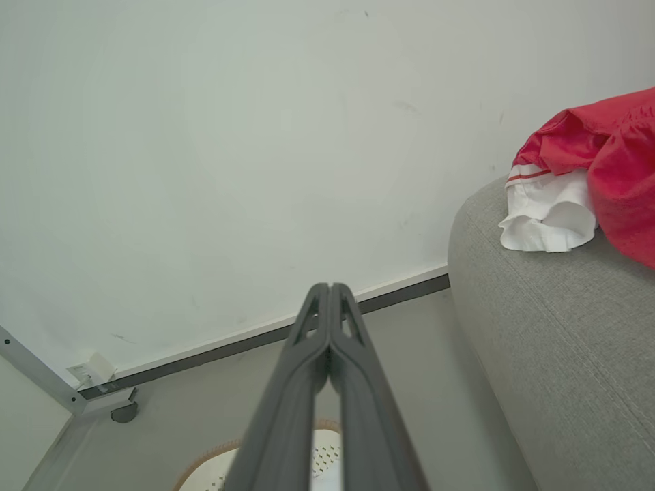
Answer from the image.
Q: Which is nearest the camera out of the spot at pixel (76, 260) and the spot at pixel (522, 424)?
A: The spot at pixel (522, 424)
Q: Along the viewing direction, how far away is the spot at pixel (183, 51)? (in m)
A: 0.596 meters
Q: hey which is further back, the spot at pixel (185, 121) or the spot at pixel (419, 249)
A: The spot at pixel (419, 249)
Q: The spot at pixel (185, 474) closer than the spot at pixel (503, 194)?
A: No
